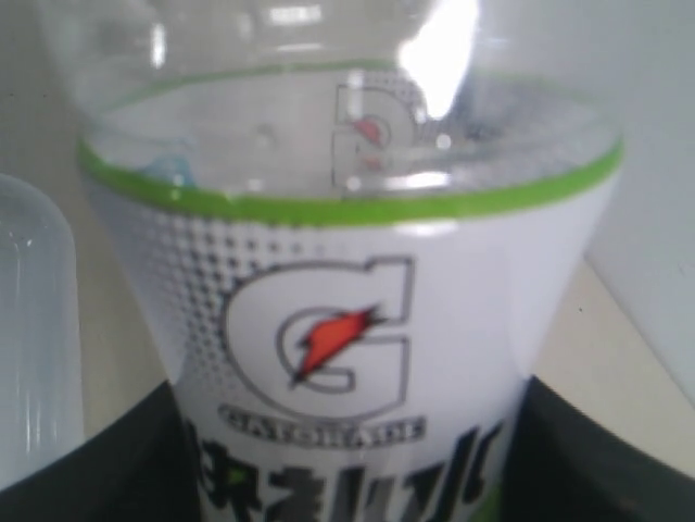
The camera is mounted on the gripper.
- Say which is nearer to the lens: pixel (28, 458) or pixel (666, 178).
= pixel (28, 458)
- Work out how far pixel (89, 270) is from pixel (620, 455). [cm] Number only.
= 18.6
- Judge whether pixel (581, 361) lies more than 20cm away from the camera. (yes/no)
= yes
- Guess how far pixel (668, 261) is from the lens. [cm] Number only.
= 26.5
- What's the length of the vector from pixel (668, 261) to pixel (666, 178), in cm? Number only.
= 4.1
